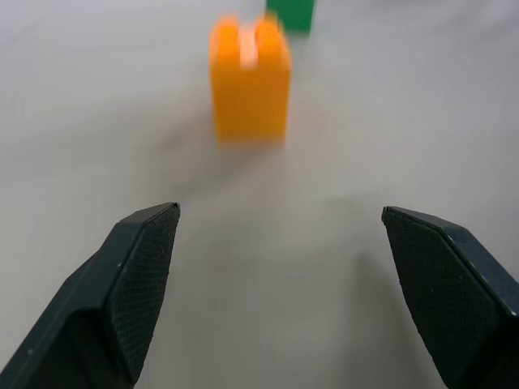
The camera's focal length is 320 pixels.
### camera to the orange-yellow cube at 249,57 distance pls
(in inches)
5.0in.

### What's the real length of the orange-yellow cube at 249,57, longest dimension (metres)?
About 0.049m, I think.

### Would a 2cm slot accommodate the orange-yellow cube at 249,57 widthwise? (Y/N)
N

